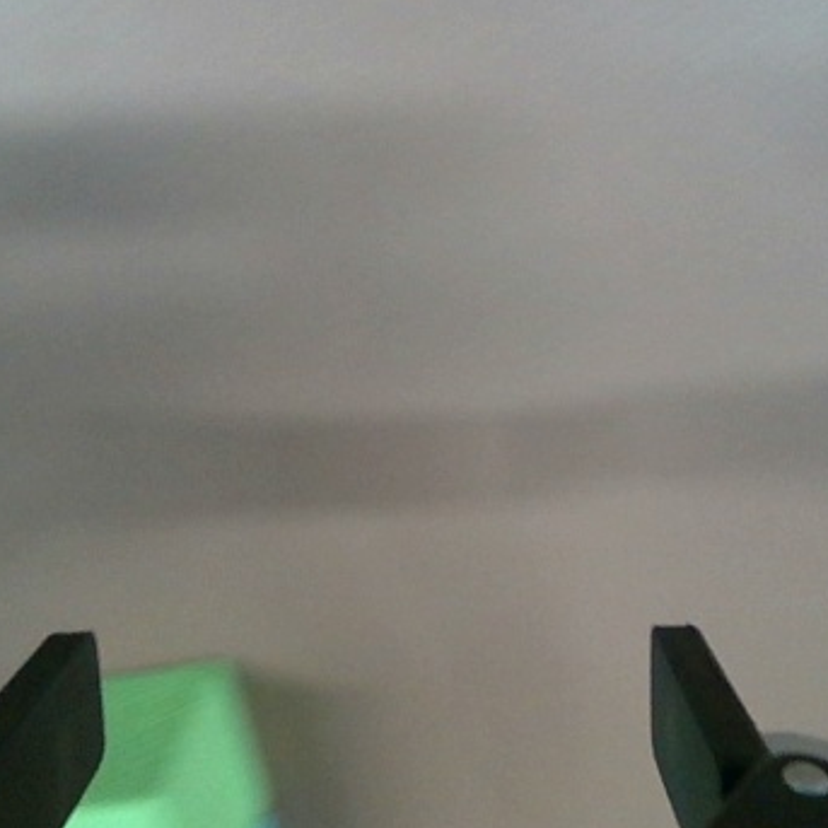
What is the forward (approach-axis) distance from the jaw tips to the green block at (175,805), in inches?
3.2
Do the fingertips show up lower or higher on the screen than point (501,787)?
higher
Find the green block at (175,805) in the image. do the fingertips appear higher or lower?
higher
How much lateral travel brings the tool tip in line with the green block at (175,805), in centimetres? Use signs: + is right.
-6.1
